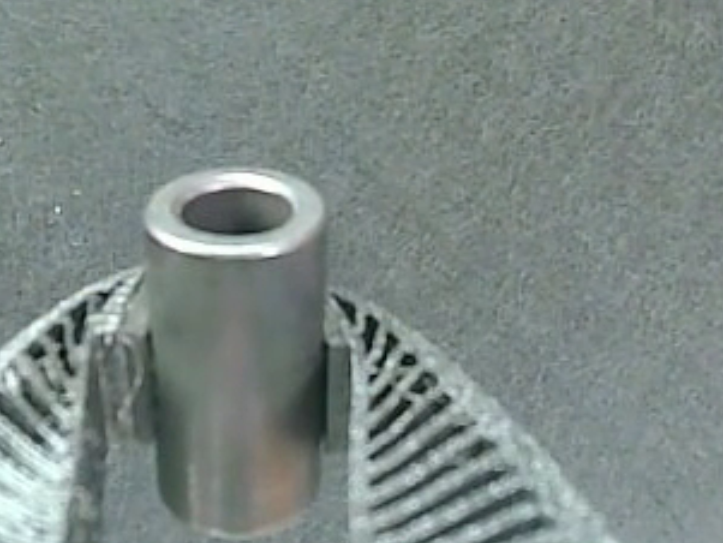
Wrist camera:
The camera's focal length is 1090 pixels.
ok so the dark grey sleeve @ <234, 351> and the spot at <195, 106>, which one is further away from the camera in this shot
I think the spot at <195, 106>.
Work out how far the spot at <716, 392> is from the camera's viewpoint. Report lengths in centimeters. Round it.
I'd estimate 24 cm.
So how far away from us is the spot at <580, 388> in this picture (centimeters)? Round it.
The camera is 23 cm from the spot at <580, 388>.
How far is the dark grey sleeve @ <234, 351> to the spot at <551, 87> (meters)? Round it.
About 0.15 m apart.
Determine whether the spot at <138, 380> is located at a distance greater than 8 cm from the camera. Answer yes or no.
yes
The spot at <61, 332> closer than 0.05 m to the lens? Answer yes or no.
no
